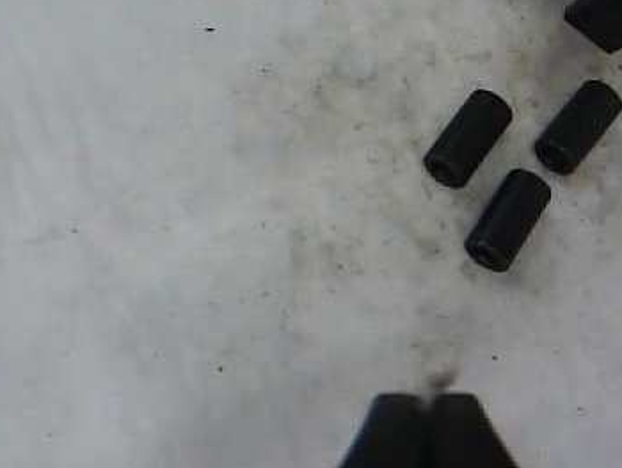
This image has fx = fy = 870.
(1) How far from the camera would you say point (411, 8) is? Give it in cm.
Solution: 32.7
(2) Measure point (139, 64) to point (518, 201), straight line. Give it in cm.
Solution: 13.8
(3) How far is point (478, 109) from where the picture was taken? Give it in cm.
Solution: 30.4
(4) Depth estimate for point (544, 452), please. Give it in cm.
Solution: 29.0
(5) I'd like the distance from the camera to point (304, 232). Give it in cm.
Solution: 29.9
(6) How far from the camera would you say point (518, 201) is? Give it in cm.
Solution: 29.6
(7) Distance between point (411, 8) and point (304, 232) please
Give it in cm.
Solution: 9.7
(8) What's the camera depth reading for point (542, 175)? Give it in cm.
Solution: 31.6
